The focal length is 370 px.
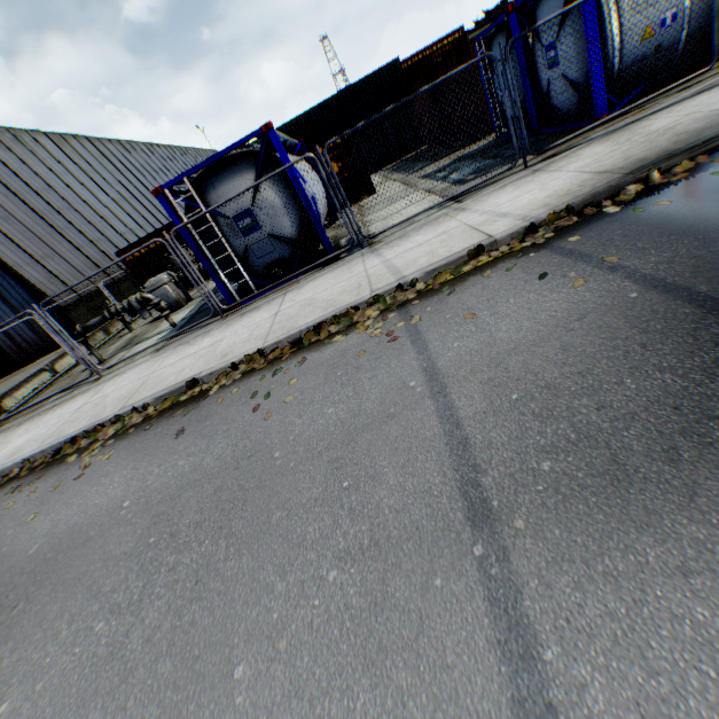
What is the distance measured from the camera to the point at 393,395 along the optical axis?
3438 mm

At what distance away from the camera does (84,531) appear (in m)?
3.89

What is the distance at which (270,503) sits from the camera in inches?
116

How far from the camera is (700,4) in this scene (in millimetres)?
7155

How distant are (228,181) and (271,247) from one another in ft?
5.18

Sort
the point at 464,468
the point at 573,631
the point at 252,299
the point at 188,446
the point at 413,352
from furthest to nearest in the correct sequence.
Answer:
the point at 252,299
the point at 188,446
the point at 413,352
the point at 464,468
the point at 573,631

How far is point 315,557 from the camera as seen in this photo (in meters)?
2.34

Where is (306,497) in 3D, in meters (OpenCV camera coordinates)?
(-0.41, 1.06, 2.83)

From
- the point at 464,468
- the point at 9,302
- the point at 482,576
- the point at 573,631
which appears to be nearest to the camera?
the point at 573,631

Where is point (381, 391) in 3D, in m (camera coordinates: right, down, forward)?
(0.21, 0.31, 3.58)

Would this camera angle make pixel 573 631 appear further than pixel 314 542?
No

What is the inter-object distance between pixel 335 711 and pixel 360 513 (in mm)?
1004

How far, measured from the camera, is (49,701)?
2.33 metres

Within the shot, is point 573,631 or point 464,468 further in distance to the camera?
point 464,468

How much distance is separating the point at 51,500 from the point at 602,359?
6.66 meters

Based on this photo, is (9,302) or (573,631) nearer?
(573,631)

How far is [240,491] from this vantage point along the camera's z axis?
3263mm

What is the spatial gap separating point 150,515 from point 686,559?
13.2 ft

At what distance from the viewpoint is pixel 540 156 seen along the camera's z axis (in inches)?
314

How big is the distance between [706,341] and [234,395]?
16.1 feet

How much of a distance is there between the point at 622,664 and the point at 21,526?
250 inches

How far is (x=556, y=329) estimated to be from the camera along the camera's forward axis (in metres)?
3.17

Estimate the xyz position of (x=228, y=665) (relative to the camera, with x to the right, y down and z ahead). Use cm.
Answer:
(-72, 169, 201)
